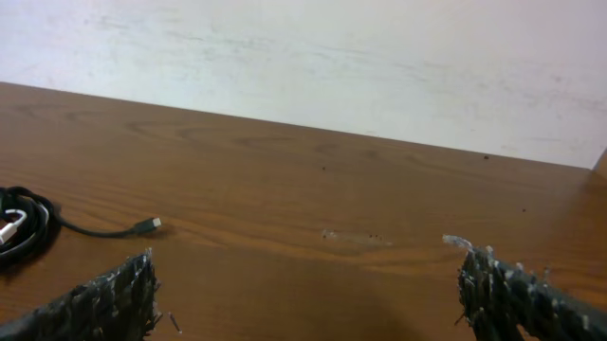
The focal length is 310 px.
How much lateral travel brings the tool tip in line with the coil located at (21,230)? In cm, please. Answer in a sentence.
I need to move sideways to line up with the coil located at (21,230), and the move is 26 centimeters to the left.
How much farther forward along the tool axis is the coil located at (21,230) than the fingertips? In cm, please. Answer in a sentence.
To be level with the coil located at (21,230), the gripper must still advance 16 centimeters.
